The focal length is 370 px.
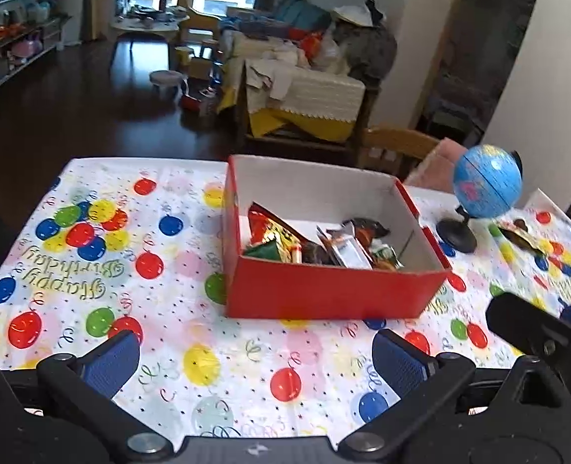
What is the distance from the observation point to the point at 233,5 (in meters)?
4.14

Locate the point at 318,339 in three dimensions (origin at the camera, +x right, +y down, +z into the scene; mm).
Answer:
(42, 132, 443)

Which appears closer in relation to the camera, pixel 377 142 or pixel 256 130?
pixel 377 142

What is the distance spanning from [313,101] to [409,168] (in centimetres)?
109.7

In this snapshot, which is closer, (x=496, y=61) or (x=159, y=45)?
(x=496, y=61)

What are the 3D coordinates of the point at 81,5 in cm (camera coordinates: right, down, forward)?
(-235.8, -275.1, 334.1)

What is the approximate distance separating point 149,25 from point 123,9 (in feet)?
5.24

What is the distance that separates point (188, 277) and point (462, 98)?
3.75 m

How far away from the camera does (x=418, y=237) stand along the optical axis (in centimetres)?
51.6

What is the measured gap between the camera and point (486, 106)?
3.26 metres

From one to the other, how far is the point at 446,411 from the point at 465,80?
4.71 m

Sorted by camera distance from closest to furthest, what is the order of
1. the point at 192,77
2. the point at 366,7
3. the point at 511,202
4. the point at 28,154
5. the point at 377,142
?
the point at 511,202
the point at 377,142
the point at 28,154
the point at 366,7
the point at 192,77

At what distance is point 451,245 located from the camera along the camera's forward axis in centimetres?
67.2

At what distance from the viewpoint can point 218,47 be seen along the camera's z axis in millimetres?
3565

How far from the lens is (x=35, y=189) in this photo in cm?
157.3

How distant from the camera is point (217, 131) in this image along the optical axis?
2420 millimetres

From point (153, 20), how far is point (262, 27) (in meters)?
1.20

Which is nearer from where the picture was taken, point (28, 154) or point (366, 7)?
point (28, 154)

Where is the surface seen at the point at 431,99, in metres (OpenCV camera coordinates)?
(1.414, -1.277, 3.228)

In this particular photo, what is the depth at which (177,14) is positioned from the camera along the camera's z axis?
3.40 m

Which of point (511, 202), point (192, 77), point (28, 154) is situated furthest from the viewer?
point (192, 77)

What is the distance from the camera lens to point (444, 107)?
3215mm

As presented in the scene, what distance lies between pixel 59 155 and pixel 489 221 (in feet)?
6.98
